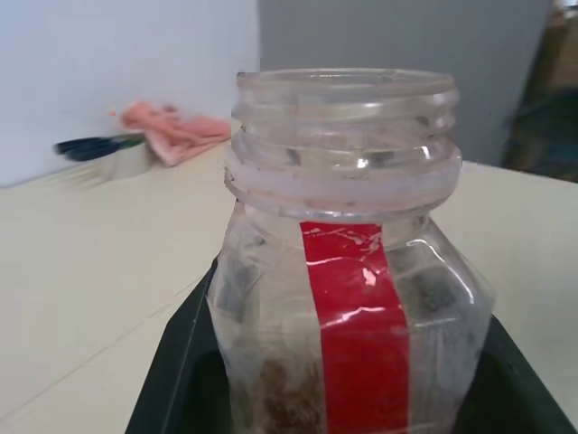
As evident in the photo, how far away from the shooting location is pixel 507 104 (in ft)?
2.661

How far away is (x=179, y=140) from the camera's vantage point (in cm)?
58.8

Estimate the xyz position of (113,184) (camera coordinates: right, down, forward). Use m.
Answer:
(-0.253, -0.049, 0.510)

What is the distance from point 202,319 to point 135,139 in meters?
0.542

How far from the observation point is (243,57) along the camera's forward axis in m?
0.804

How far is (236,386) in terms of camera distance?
6.1 cm

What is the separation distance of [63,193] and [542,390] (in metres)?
0.557

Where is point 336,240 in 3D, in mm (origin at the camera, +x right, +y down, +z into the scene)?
(9, 4, 65)

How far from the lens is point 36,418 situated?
21.4 centimetres

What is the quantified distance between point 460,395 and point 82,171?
1.972 feet

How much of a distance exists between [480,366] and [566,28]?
3.553 ft

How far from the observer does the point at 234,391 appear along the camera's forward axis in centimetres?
6.2

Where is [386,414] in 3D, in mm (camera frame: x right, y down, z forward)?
(17, 34, 60)

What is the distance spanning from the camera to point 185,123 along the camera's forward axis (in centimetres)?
64.6

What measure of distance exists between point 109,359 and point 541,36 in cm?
101.9

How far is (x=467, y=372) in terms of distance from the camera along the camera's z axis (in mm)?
63

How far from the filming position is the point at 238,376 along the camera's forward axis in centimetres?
6.1
